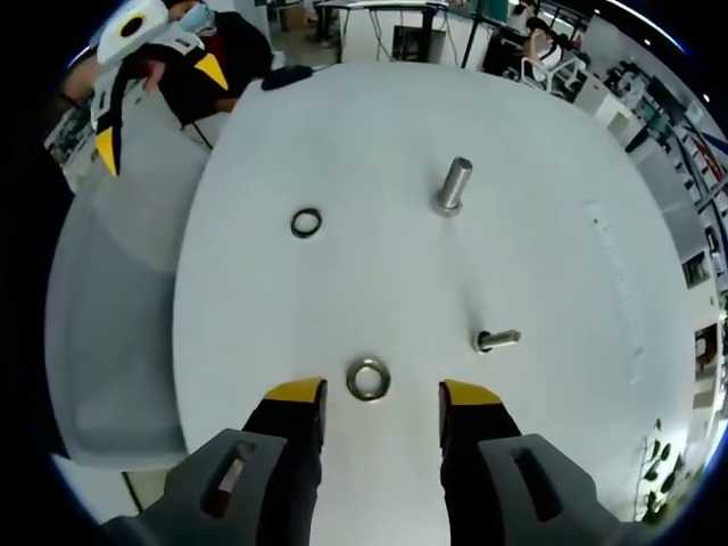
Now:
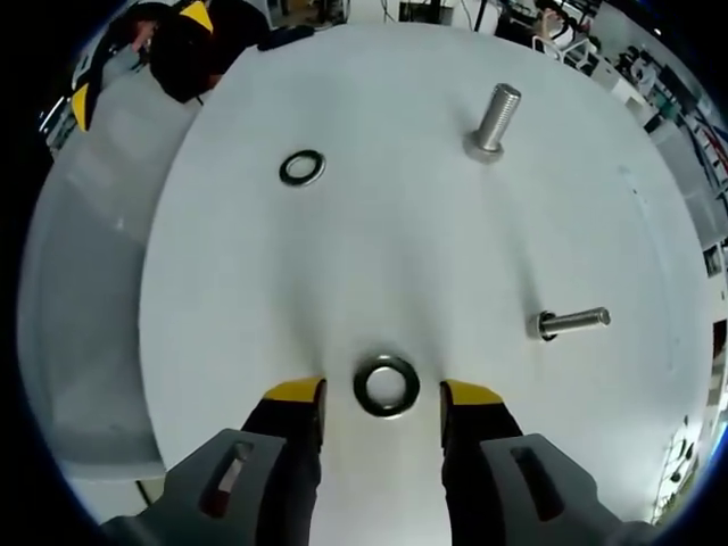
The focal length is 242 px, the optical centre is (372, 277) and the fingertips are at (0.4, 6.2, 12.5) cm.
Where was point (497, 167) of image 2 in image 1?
[457, 220]
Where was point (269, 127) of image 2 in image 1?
[276, 182]
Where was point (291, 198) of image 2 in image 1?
[298, 247]
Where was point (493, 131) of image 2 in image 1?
[452, 193]
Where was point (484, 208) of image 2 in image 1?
[441, 255]
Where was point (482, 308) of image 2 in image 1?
[436, 329]
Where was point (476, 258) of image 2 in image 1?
[433, 293]
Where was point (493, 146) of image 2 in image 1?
[453, 203]
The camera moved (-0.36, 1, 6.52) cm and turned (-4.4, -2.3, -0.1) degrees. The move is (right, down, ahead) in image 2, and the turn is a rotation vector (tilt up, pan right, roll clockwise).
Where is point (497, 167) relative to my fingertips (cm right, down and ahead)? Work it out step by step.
Match in image 1: (457, 220)
Lens distortion: too large to triangulate
Depth by eye ≈ 16.0 cm
Right of the camera ≈ 10.0 cm
Down from the camera ≈ -8.8 cm
From the fingertips = (right, down, depth) - fingertips = (10.0, -8.8, 16.0) - (0.4, 6.2, 12.5) = (9.6, -15.0, 3.5) cm
Is that point where the fingertips would close? no
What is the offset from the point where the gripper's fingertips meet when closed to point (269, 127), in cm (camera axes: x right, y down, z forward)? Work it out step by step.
Match in image 1: (276, 182)
Lens distortion: too large to triangulate
Depth by eye ≈ 17.8 cm
Right of the camera ≈ -9.7 cm
Down from the camera ≈ -14.0 cm
From the fingertips = (right, down, depth) - fingertips = (-9.7, -14.0, 17.8) - (0.4, 6.2, 12.5) = (-10.1, -20.2, 5.3) cm
Is that point where the fingertips would close? no
